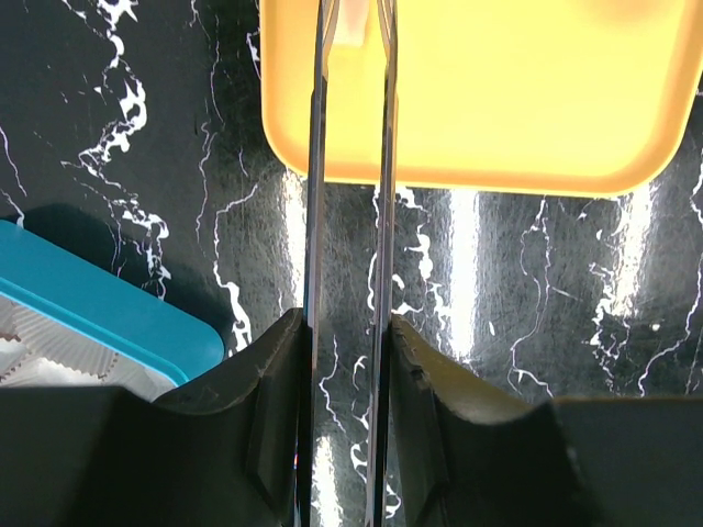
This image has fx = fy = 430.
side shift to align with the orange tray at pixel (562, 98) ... 0.113m right.
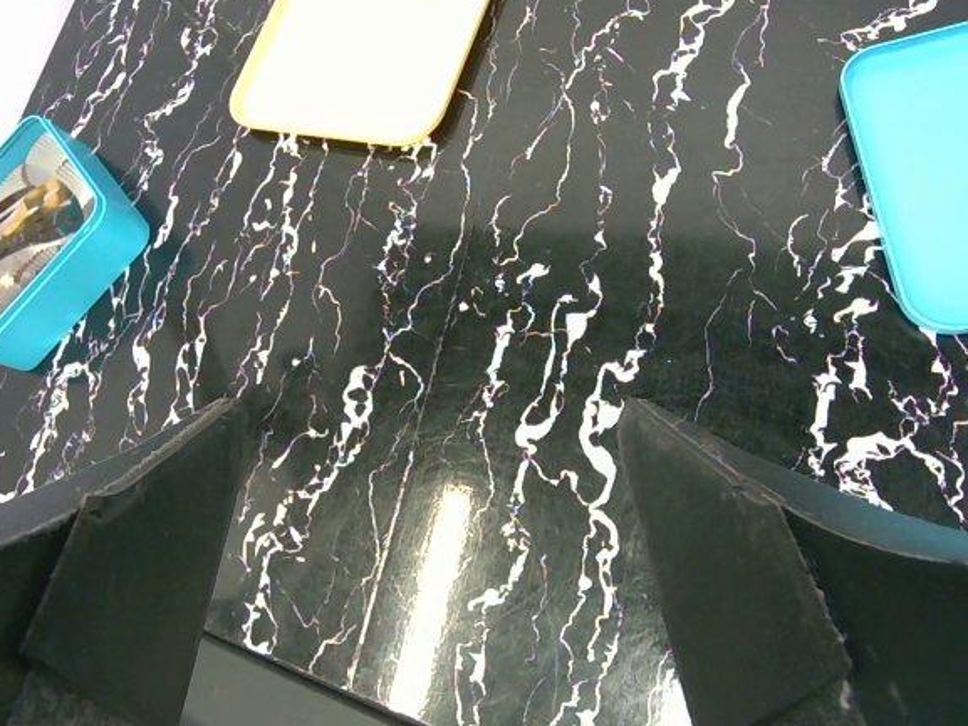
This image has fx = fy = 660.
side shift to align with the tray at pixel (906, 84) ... 0.286m right.
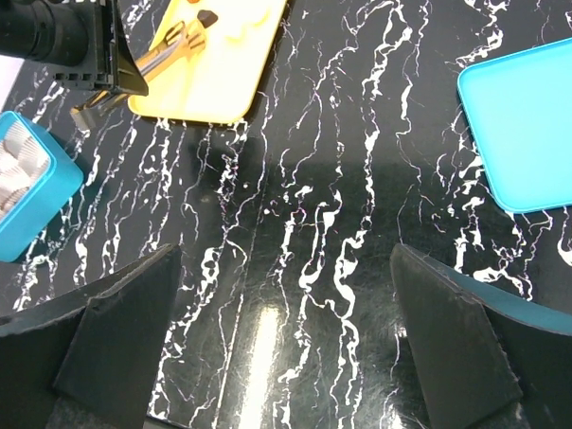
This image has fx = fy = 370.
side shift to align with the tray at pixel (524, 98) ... 0.267m right.
